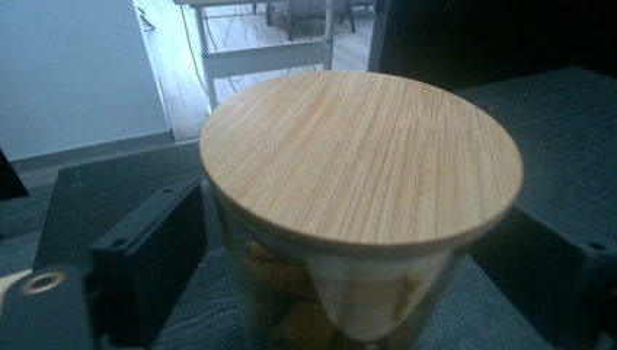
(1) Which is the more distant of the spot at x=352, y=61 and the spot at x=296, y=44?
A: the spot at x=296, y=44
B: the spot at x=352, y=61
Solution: B
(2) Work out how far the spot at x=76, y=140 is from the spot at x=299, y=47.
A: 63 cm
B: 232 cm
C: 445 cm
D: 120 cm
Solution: D
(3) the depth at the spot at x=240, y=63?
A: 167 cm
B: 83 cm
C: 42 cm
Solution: A
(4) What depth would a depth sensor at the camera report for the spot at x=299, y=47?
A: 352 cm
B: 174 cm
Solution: B
